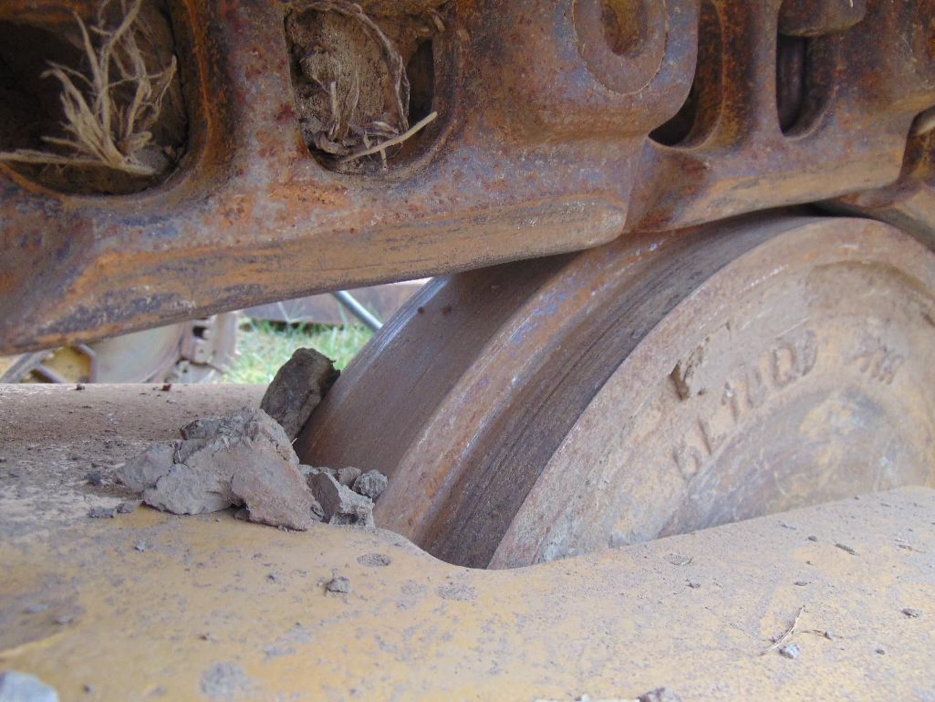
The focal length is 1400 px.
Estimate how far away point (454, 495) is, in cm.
63.5
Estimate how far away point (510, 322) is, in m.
0.65
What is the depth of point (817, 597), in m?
0.60
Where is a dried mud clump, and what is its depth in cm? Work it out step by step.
Location: (227, 471)
Opposite edges: (128, 463), (304, 478)
Size in pixels = sqrt((304 - 128)^2 + (478 - 463)^2) = 177 px
Actual size ≈ 7.5 cm
Distance = focal length * actual size / size in pixels = 1400 * 7.5 / 177 = 59.3 cm
